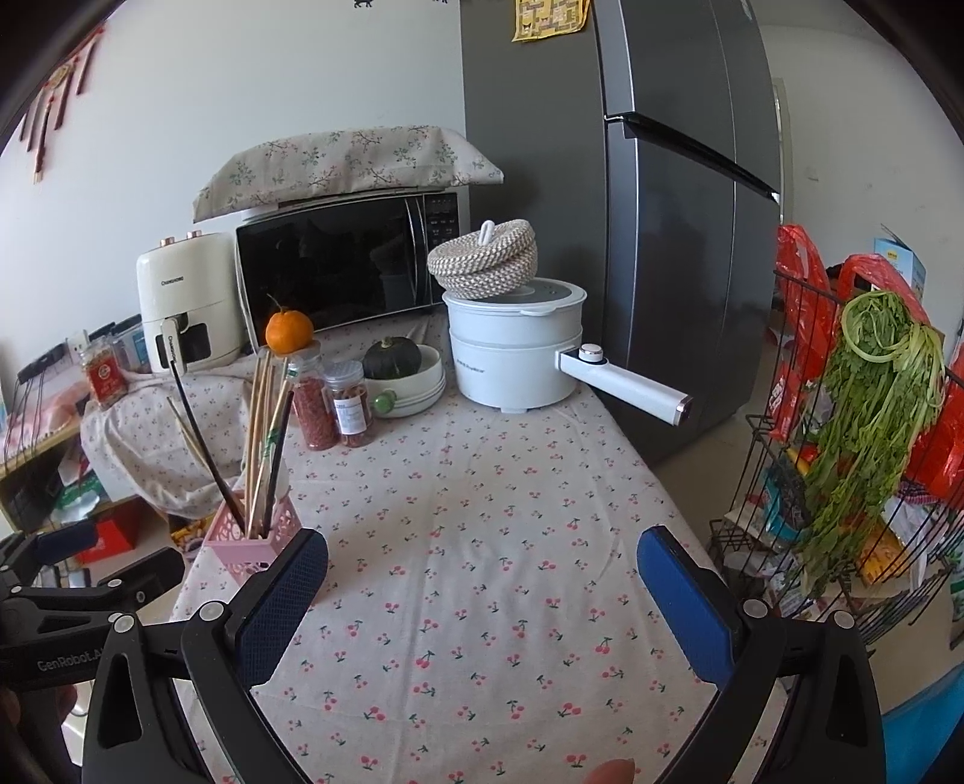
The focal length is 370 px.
In comparison to the squash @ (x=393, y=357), how is the pink basket @ (x=242, y=556) placed relative to the camera: closer or farther?
Answer: closer
With an aperture of 13 cm, is the gripper wide enough for the squash? (yes/no)
Answer: yes
Keeping the white electric pot @ (x=517, y=355) where it is, which way must the long handle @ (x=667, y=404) be moved to reach it, right or left?
Answer: left
Thinking about the pink basket @ (x=242, y=556), would the fridge @ (x=631, y=134) need to go farther away from the camera or closer to the camera to end up in the same spot?
Answer: closer
For the squash to end up at the long handle, does it shift right or left?
Answer: right
To get the white electric pot @ (x=517, y=355) over to the pink basket @ (x=242, y=556), would it have to move closer to the camera or farther from the camera?
Answer: closer
If the robot picked up the white electric pot @ (x=517, y=355), which horizontal direction would it need to carry it to reach the pink basket @ (x=242, y=556)?
Answer: left
